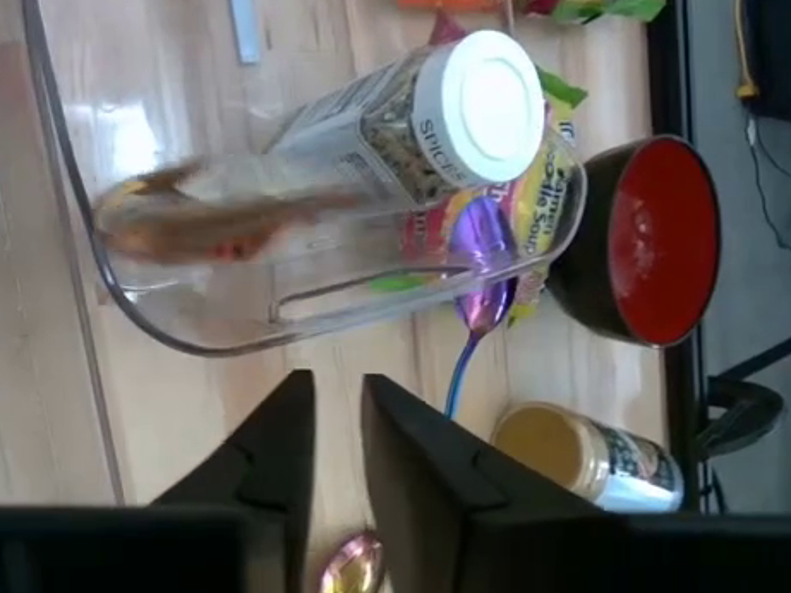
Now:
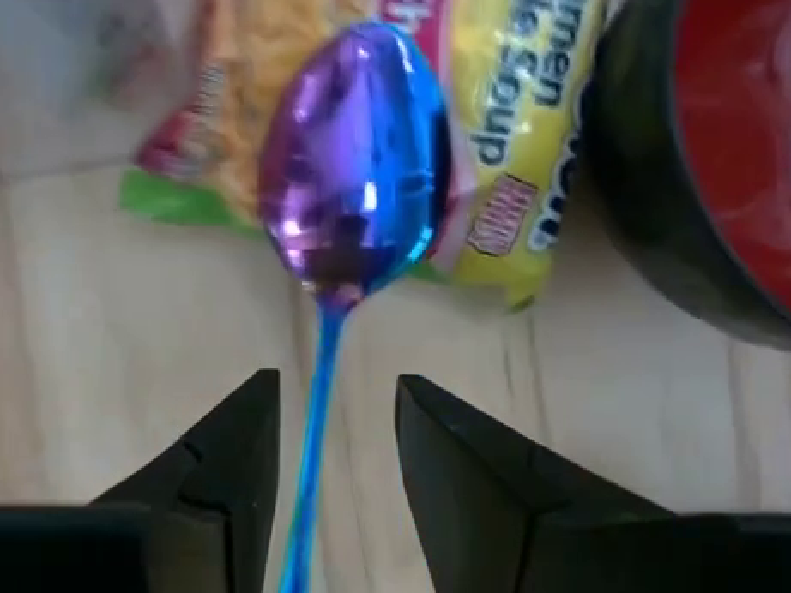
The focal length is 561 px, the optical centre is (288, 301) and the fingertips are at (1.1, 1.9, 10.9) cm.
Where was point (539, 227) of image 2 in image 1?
[538, 291]
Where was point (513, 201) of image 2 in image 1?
[533, 281]
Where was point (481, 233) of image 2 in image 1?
[521, 296]
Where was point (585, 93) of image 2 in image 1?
[559, 229]
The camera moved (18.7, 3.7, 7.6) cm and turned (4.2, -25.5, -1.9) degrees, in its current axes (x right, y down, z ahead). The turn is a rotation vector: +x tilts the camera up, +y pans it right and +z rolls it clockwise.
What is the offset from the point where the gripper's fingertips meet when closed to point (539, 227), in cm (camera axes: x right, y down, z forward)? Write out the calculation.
In image 1: (538, 291)
Lens distortion: small
Without the rotation = (538, 291) rotated by (-4.2, 25.5, 1.9) degrees = (946, 354)
Parallax in x = 946 - 539 = 407 px
Pixels from centre = 946 - 288 = 658 px
Depth = (focal length * move right - pixels from centre * move ahead) / parallax = (561 * 18.7 - 658 * 7.6) / 407 = (10490.7 - 5000.8) / 407 = 5489.9 / 407 = 13.5 cm
Right of the camera = (x - centre x) * depth / focal length = (539 - 288) * 13.5 / 561 = 6.0 cm
Down from the camera = (y - centre y) * depth / focal length = (227 - 301) * 13.5 / 561 = -1.8 cm
Offset = (right, down, depth) - fingertips = (6.0, -1.8, 13.5) - (1.1, 1.9, 10.9) = (4.9, -3.7, 2.6) cm
If I closed now, would that point be between the fingertips? no
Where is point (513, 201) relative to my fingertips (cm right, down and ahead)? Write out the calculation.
In image 1: (533, 281)
Lens distortion: small
Without the rotation = (533, 281) rotated by (-4.2, 25.5, 1.9) degrees = (936, 340)
Parallax in x = 936 - 513 = 423 px
Pixels from centre = 936 - 288 = 648 px
Depth = (focal length * move right - pixels from centre * move ahead) / parallax = (561 * 18.7 - 648 * 7.6) / 423 = (10490.7 - 4924.8) / 423 = 5565.9 / 423 = 13.2 cm
Right of the camera = (x - centre x) * depth / focal length = (513 - 288) * 13.2 / 561 = 5.3 cm
Down from the camera = (y - centre y) * depth / focal length = (201 - 301) * 13.2 / 561 = -2.4 cm
Offset = (right, down, depth) - fingertips = (5.3, -2.4, 13.2) - (1.1, 1.9, 10.9) = (4.2, -4.3, 2.3) cm
If I closed now, would that point be between the fingertips? no
